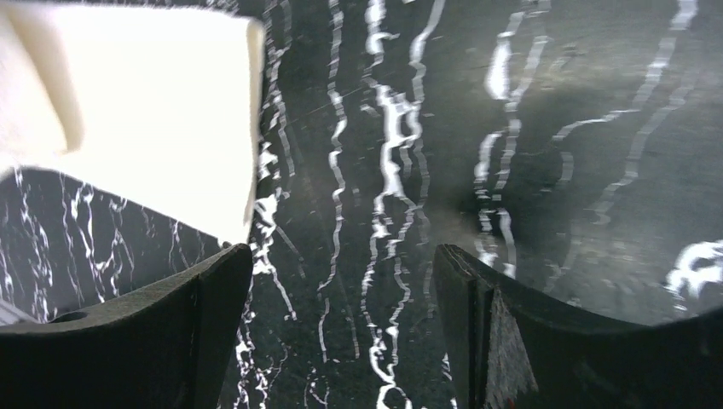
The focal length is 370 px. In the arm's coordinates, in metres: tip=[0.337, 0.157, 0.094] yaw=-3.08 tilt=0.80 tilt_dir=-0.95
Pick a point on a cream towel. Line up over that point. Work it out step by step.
Cream towel: at (149, 72)
Going straight down, the gripper lands at: (409, 211)
Gap right in the picture ≈ -0.209 m
Gap up in the picture ≈ 0.089 m
Picture right, in the arm's axes = (cos(yaw), sin(yaw)) = (cos(-3.08), sin(-3.08)) = (-0.998, -0.062)
Picture up, in the arm's axes = (-sin(yaw), cos(yaw)) = (0.062, -0.998)
Move = gap right × picture right + gap up × picture up = -0.209 × (-0.998, -0.062) + 0.089 × (0.062, -0.998) = (0.214, -0.076) m
Goal = tip + move = (0.337, 0.157) + (0.214, -0.076) = (0.551, 0.081) m
Distance to move = √(0.214² + (-0.076)²) = 0.227 m
Already lined up (within 0.02 m)? 0.227 ≥ 0.02, so no
